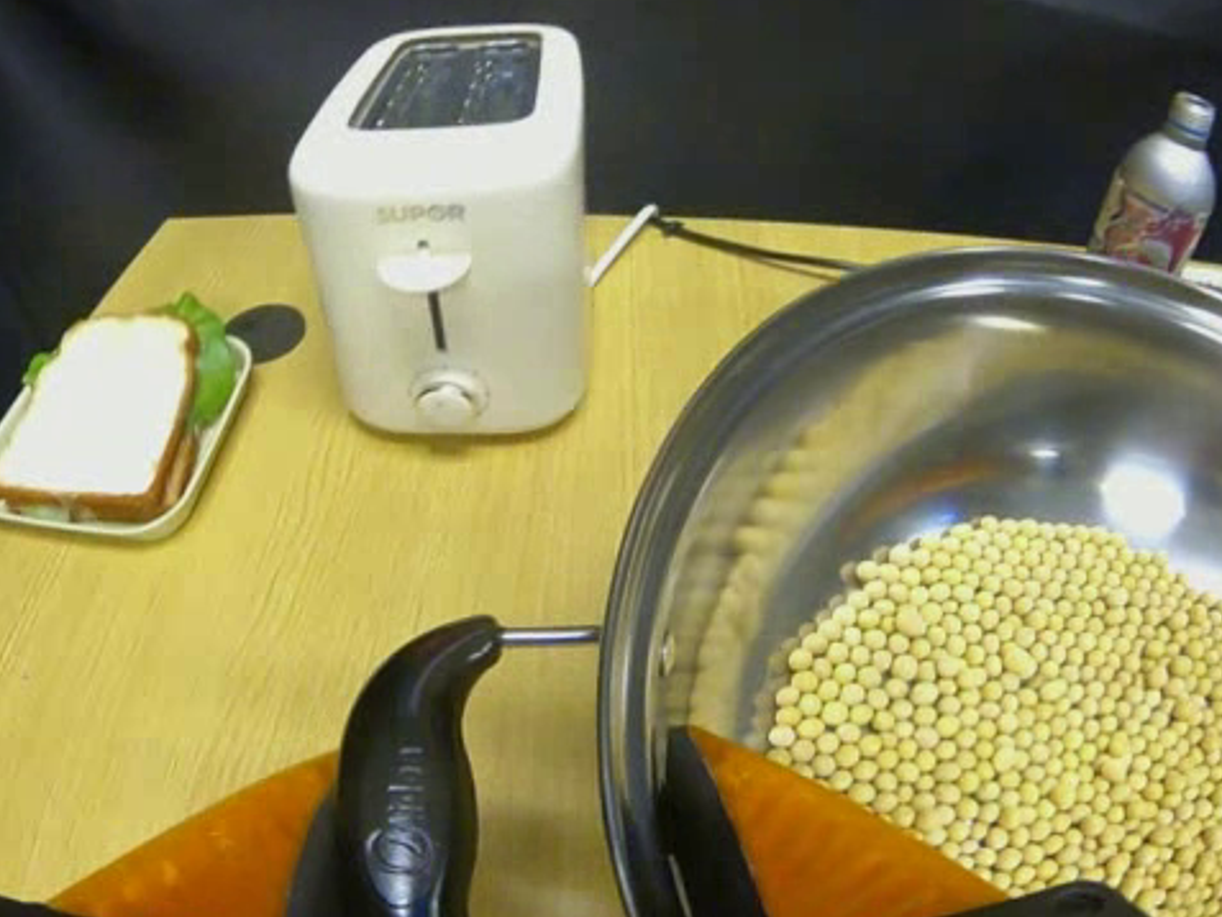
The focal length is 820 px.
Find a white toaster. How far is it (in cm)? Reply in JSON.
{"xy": [444, 236], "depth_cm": 30.1}
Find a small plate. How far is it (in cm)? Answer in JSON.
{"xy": [170, 513], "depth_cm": 33.1}
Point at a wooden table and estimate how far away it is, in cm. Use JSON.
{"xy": [67, 695], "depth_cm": 28.0}
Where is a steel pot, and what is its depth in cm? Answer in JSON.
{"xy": [1095, 416], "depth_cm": 20.2}
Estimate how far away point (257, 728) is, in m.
0.276
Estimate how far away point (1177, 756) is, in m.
0.158
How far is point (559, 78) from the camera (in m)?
0.361
